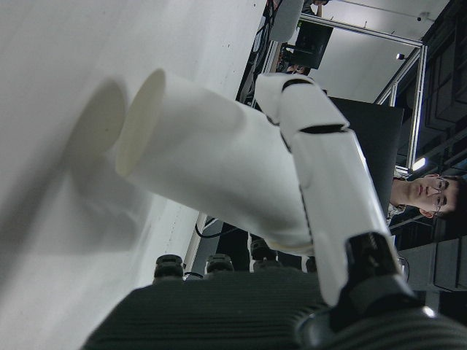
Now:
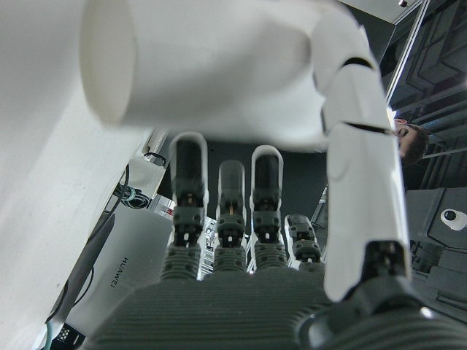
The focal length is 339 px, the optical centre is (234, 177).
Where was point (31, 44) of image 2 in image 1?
[53, 326]
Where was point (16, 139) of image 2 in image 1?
out of view
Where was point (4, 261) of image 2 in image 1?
out of view
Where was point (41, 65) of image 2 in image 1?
[65, 331]
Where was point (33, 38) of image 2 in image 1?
[54, 320]
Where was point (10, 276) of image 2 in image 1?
out of view
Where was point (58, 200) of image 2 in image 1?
out of view
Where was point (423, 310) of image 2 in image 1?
on the gripper
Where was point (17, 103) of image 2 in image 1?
out of view
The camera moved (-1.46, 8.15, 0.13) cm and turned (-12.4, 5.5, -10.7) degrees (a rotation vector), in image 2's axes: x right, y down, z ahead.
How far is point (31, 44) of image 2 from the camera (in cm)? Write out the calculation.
Same point in image 1: (53, 326)
Lens distortion: small
With the camera's turn undone = (53, 326) rotated by (12.4, -5.5, 10.7) degrees = (3, 213)
Disparity in y = 213 - 44 = 169 px
Pixels from centre = 213 - 177 = 36 px
Depth = (focal length · move down - pixels from centre · move ahead) / disparity = (339 · 8.15 - 36 · 0.13) / 169 = (2762.85 - 4.68) / 169 = 2758.17 / 169 = 16.3 cm
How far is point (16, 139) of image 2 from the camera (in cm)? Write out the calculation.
Same point in image 1: out of view, so can't triangulate
Depth by eye ≈ 18.5 cm
